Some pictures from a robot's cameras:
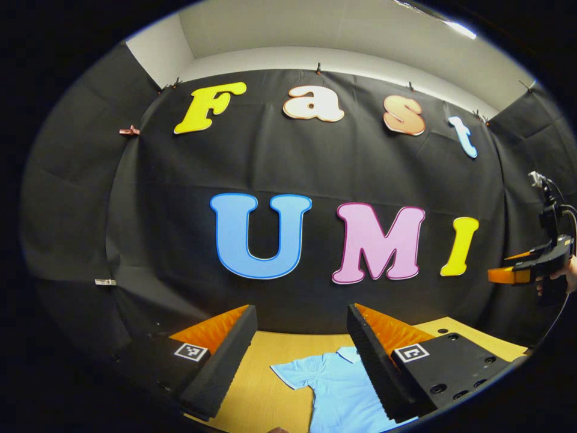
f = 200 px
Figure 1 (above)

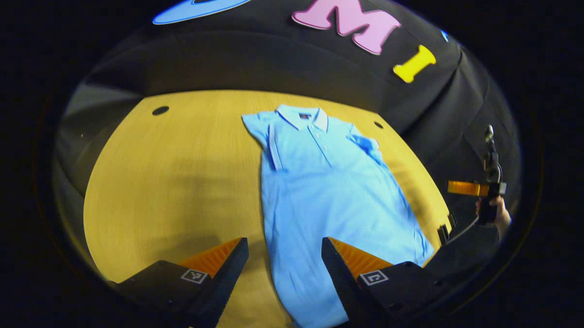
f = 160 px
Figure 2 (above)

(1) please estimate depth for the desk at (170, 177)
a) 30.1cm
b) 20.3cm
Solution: b
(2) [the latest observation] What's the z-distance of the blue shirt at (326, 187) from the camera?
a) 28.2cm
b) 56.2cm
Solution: a
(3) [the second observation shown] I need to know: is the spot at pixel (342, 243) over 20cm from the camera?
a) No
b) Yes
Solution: a
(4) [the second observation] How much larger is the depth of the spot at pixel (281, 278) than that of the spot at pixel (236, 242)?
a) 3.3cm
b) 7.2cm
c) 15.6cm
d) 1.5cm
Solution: a
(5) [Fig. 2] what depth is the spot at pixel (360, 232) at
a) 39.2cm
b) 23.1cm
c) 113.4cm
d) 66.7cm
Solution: b
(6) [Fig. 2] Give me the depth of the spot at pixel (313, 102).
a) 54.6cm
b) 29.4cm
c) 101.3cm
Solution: a
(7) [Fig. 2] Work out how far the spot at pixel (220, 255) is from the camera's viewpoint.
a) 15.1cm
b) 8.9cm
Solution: b
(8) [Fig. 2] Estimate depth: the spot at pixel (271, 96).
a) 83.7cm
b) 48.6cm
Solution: b
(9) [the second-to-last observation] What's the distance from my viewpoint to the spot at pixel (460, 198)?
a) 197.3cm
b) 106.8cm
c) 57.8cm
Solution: c
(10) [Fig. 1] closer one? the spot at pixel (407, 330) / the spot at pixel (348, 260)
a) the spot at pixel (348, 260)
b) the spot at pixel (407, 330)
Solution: b
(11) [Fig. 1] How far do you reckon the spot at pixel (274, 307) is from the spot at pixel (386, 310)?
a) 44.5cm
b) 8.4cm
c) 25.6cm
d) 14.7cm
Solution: a
